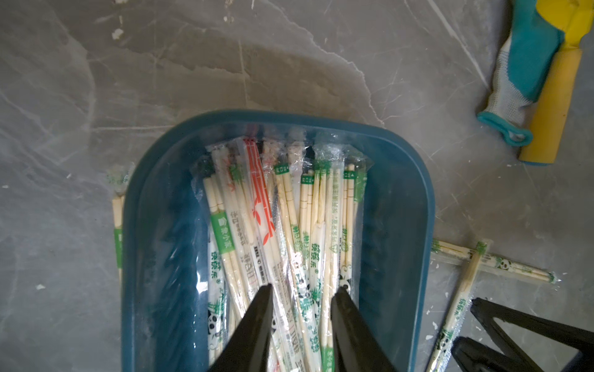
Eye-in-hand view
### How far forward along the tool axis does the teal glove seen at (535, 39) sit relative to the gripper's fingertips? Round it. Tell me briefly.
17 cm from the fingertips.

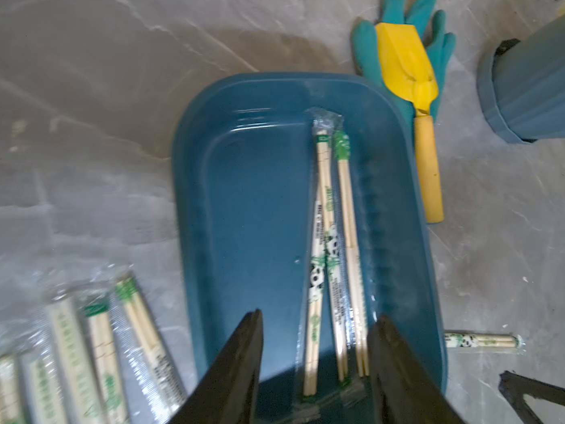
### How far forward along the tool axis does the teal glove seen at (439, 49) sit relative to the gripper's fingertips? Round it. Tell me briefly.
26 cm from the fingertips.

